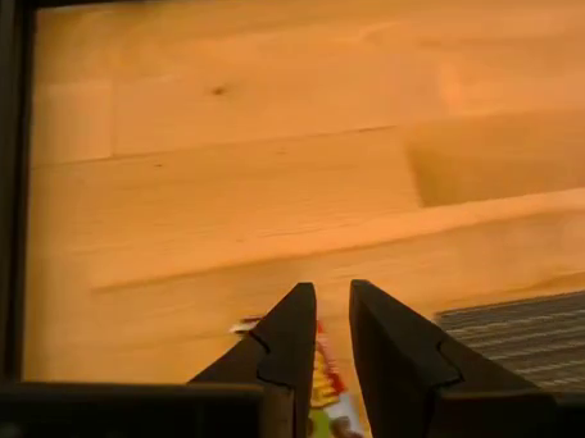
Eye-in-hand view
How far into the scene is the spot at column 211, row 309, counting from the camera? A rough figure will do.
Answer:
about 7 in
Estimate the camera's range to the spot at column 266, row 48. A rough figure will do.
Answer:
about 9 in
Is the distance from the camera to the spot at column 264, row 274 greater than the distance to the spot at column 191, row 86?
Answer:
no
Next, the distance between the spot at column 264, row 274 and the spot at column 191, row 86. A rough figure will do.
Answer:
about 4 in
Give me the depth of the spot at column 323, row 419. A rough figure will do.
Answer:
about 7 in
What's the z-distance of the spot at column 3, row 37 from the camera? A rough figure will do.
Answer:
about 8 in
